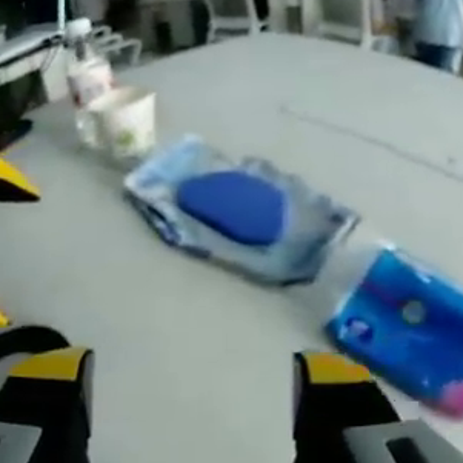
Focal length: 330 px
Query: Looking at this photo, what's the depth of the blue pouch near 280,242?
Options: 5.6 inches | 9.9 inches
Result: 9.9 inches
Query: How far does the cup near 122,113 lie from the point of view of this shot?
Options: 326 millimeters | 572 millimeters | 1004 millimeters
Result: 326 millimeters
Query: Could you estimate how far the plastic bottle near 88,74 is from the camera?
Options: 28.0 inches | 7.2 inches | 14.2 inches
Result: 14.2 inches
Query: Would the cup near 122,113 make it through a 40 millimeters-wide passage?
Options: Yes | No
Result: No
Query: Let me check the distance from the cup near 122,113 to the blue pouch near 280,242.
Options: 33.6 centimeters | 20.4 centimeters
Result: 20.4 centimeters
